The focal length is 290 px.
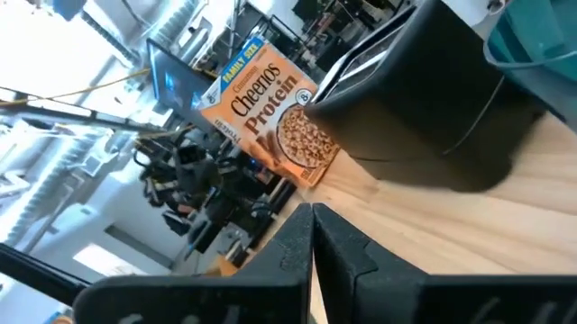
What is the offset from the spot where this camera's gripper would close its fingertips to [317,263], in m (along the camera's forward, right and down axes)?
(-0.016, 0.000, 0.013)

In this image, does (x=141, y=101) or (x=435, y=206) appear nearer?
(x=435, y=206)

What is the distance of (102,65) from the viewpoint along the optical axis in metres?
3.656

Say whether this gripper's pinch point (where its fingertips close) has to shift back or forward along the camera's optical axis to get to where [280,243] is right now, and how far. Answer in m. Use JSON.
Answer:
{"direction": "back", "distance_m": 0.037}

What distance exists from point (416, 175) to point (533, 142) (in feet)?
0.367

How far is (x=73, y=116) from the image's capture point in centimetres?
288.3

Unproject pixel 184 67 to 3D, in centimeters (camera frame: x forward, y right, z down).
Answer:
(113.4, -39.4, -37.5)

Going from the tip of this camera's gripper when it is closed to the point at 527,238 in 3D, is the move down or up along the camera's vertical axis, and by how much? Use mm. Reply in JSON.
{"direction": "down", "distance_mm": 39}

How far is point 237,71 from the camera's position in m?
0.622

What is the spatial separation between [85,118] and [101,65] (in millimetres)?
990

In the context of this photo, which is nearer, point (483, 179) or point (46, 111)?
point (483, 179)

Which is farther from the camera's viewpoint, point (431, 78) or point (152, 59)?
point (152, 59)

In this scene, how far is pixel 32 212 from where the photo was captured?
4043 millimetres

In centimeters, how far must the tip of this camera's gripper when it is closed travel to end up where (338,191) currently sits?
45.0

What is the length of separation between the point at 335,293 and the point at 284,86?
0.622 meters

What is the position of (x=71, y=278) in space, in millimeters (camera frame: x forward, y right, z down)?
(688, -508, 272)

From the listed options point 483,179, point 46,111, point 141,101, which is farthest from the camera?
point 141,101

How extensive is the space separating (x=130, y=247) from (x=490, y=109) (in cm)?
555.0

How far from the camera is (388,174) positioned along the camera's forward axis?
398mm

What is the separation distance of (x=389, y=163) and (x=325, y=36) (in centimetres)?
490.2

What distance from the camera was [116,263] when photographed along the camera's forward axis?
474.3 centimetres

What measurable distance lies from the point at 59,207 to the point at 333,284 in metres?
5.550

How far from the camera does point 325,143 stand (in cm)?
66.7

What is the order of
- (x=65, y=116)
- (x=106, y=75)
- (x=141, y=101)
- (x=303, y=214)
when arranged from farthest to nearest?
(x=141, y=101)
(x=106, y=75)
(x=65, y=116)
(x=303, y=214)

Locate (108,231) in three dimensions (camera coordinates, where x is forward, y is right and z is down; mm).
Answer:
(4737, -2885, 1100)

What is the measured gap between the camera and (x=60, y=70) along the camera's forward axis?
322.9cm

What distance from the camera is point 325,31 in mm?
4715
